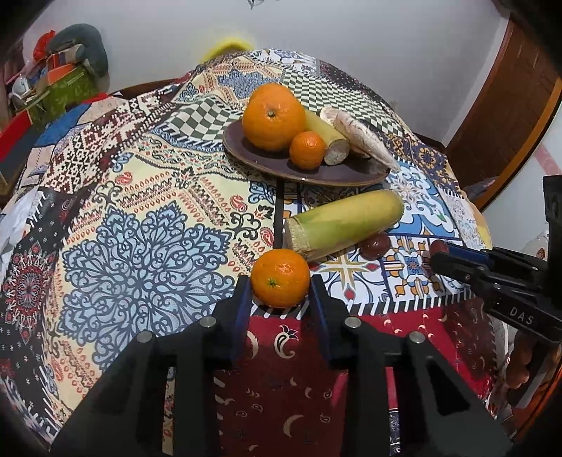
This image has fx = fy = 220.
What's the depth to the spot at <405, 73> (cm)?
It's about 114.8 cm away.
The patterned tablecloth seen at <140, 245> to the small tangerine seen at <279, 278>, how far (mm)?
Approximately 103 mm.
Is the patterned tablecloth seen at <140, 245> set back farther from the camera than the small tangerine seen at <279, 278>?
Yes
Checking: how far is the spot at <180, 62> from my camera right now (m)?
Its depth is about 0.964 m.
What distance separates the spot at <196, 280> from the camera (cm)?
Roughly 12.7 cm from the viewpoint.
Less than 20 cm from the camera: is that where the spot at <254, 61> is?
No
